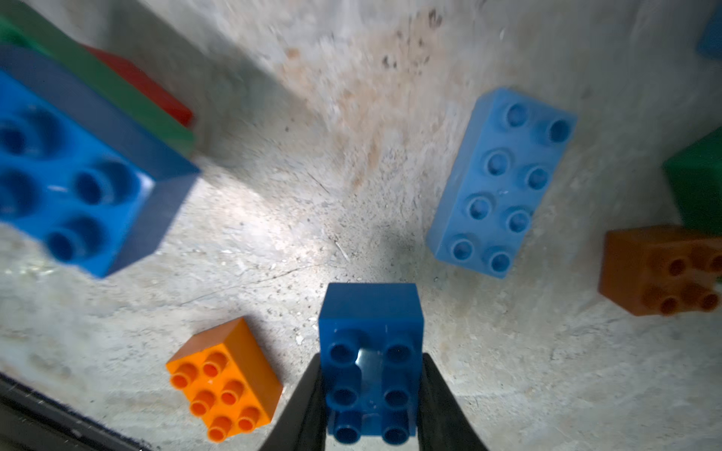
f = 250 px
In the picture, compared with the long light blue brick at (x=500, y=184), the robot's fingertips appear lower.
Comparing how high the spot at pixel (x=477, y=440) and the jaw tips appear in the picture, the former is lower.
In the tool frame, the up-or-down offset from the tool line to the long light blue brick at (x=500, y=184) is 6 cm up.
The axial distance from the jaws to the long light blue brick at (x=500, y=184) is 3 cm.
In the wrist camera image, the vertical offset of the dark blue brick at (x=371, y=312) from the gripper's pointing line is 3 cm up.
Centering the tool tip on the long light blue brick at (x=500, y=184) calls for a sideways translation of 5 cm right.
